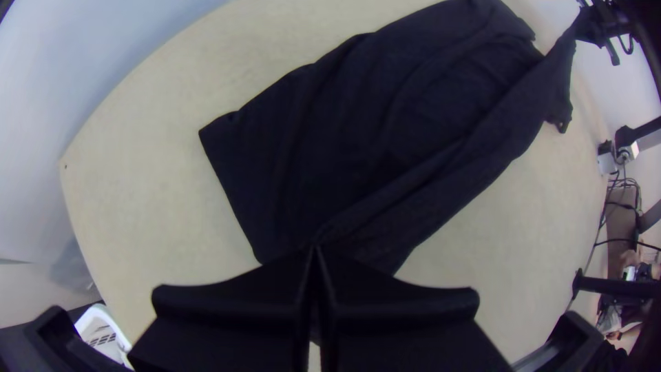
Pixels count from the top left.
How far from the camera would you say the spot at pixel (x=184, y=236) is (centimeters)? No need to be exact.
21 cm
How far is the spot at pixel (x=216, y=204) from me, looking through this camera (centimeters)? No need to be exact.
21 cm
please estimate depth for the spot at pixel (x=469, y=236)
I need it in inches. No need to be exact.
8 in
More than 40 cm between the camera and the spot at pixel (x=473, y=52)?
nope
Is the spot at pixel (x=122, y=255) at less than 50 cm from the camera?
yep
